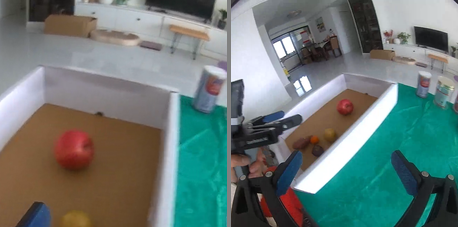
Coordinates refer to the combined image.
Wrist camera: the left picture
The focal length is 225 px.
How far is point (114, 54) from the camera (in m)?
2.241
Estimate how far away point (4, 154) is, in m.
0.363
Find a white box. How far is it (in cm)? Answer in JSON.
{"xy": [169, 155], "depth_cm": 29.7}
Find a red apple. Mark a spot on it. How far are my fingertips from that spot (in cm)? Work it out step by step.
Where the fingertips would meet: pixel (137, 200), depth ≈ 13.1 cm
Red apple: pixel (74, 149), depth ≈ 34.0 cm
Forward = object depth - fingertip depth = 34.0 - 13.1 = 20.9 cm
Right of the fingertips ≈ -9.8 cm
Down from the fingertips ≈ -2.3 cm
Straight-line distance = √(forward² + right² + down²) = √(20.9² + (-9.8)² + (-2.3)²) = 23.2 cm
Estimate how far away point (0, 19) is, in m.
3.151
